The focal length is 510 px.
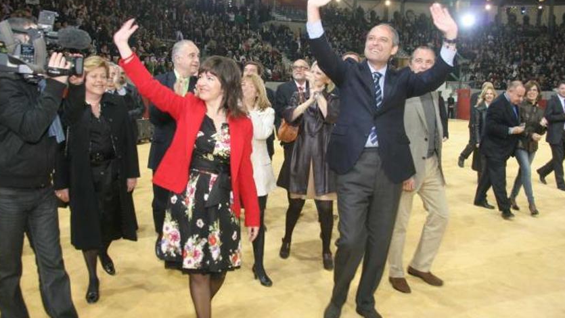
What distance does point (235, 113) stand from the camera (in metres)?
2.96

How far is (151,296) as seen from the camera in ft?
12.7

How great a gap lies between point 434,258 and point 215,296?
6.43ft

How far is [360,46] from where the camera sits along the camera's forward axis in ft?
94.2

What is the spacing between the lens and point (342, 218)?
340cm

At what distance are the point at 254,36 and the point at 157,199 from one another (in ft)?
70.2

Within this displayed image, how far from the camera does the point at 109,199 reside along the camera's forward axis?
12.6 ft

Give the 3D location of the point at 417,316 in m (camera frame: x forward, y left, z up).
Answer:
(3.65, -0.96, -1.12)

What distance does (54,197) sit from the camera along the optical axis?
300 cm

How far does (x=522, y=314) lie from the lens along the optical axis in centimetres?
372

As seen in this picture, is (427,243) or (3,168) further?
(427,243)

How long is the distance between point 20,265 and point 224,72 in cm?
159

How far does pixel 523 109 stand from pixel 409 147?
3869mm

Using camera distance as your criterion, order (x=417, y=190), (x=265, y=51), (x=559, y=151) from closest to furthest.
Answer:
(x=417, y=190)
(x=559, y=151)
(x=265, y=51)

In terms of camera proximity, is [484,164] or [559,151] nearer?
[484,164]

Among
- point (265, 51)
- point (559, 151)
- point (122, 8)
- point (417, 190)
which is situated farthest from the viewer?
point (265, 51)

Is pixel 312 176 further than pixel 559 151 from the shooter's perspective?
No

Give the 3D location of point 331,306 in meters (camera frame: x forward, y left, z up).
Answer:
(3.56, -0.34, -1.02)

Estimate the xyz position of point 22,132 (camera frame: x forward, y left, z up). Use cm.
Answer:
(259, 131, 14)

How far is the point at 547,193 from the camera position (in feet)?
26.9

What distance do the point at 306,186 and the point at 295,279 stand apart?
2.63ft

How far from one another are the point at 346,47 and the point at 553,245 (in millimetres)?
23663

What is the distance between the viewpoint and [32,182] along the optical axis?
9.10 feet
